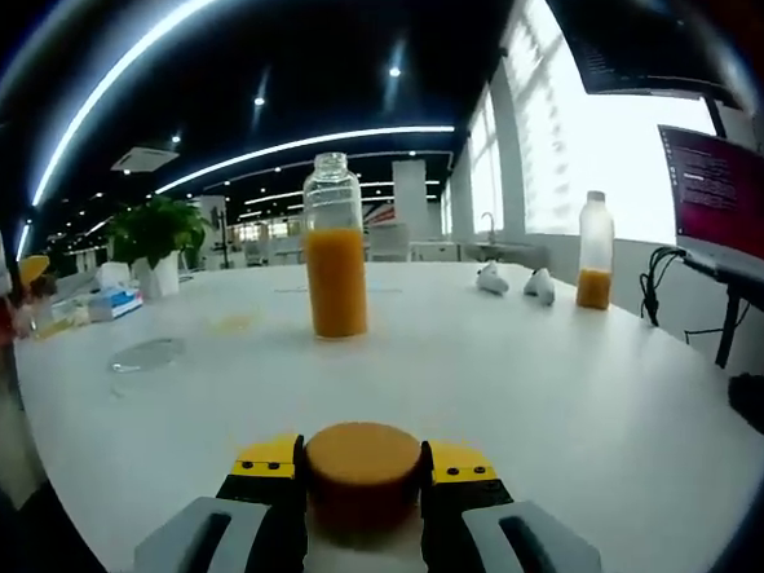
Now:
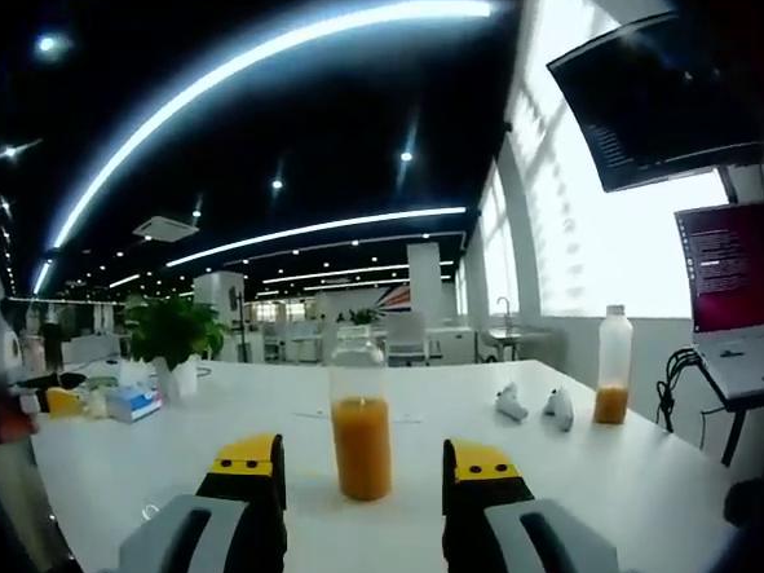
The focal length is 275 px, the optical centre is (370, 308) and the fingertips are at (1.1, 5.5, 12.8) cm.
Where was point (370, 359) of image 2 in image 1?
[343, 193]
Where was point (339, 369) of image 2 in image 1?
[312, 207]
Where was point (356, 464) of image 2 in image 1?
[328, 285]
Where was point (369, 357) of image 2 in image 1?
[342, 192]
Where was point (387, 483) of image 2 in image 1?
[363, 320]
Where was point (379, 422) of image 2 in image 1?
[352, 246]
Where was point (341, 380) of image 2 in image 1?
[315, 217]
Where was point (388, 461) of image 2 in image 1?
[364, 295]
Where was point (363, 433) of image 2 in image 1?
[335, 255]
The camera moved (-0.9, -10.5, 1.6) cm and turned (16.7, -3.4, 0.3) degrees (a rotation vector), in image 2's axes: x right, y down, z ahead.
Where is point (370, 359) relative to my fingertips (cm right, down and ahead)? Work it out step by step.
Match in image 1: (343, 193)
Lens distortion: too large to triangulate
Depth by eye ≈ 28.0 cm
Right of the camera = (x - centre x) · depth / focal length = (370 - 370) · 28.0 / 275 = 0.0 cm
Down from the camera = (y - centre y) · depth / focal length = (359 - 308) · 28.0 / 275 = 5.2 cm
From the fingertips = (right, down, depth) - fingertips = (0.0, 5.2, 28.0) - (1.1, 5.5, 12.8) = (-1.1, -0.3, 15.2) cm
Would closing now pinch that exact spot? no
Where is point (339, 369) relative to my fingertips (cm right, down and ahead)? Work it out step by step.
Match in image 1: (312, 207)
Lens distortion: too large to triangulate
Depth by eye ≈ 28.4 cm
Right of the camera = (x - centre x) · depth / focal length = (339 - 370) · 28.4 / 275 = -3.2 cm
Down from the camera = (y - centre y) · depth / focal length = (369 - 308) · 28.4 / 275 = 6.3 cm
From the fingertips = (right, down, depth) - fingertips = (-3.2, 6.3, 28.4) - (1.1, 5.5, 12.8) = (-4.3, 0.8, 15.6) cm
Would closing now pinch that exact spot? no
